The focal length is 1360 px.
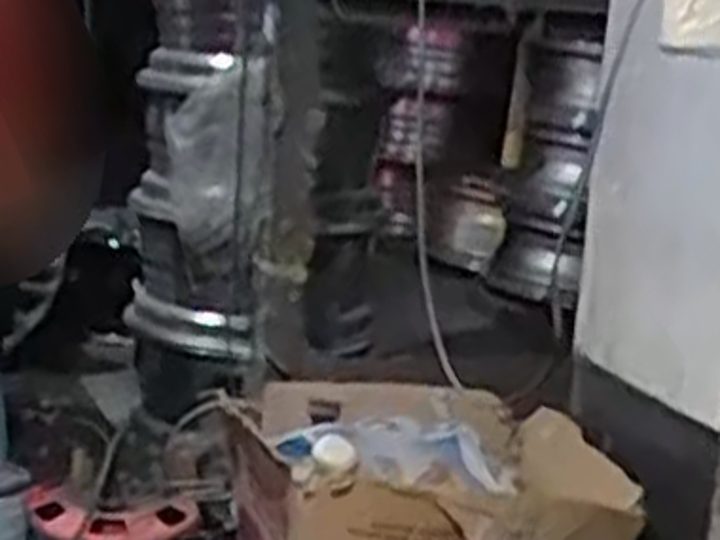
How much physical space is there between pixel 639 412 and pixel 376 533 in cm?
33.1

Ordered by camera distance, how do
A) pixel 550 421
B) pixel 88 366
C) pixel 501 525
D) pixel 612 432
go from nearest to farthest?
1. pixel 501 525
2. pixel 612 432
3. pixel 550 421
4. pixel 88 366

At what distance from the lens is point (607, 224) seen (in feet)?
4.758

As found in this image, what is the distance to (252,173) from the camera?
1657 mm

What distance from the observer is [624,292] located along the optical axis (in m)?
1.448

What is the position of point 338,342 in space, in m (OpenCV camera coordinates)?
(-0.033, 0.108, 2.025)

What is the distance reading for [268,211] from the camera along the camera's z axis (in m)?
1.653

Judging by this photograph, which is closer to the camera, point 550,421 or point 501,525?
point 501,525

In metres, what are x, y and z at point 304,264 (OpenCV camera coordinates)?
(-0.069, -0.007, 1.680)

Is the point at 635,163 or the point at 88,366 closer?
the point at 635,163

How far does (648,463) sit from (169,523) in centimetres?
56.4

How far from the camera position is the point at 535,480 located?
5.059 ft

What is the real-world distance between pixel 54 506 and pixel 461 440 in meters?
0.483

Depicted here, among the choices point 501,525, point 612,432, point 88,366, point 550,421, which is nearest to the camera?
point 501,525

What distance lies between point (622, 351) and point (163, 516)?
565 millimetres

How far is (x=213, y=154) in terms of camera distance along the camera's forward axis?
5.590 ft

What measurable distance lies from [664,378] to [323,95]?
553 millimetres

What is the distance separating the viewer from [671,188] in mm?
1430

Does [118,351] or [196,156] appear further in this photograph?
[118,351]

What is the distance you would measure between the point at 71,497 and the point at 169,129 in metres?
0.496

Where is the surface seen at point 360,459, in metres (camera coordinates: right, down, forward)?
(0.001, 0.211, 1.510)

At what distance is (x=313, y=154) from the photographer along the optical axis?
164.7 centimetres

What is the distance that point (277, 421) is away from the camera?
1.555 m
